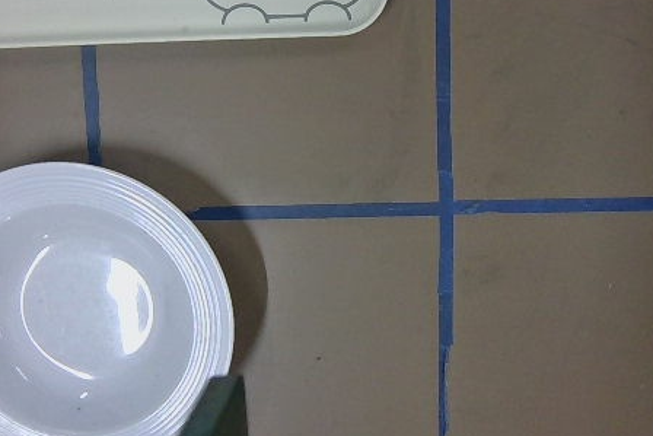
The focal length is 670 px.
Input: For alignment with the white round plate at x=82, y=309, is a left correction of the hand required?
Output: Yes.
Input: Does the TCP fall short of the white round plate at x=82, y=309 after 20 inches along its heading?
Output: No.
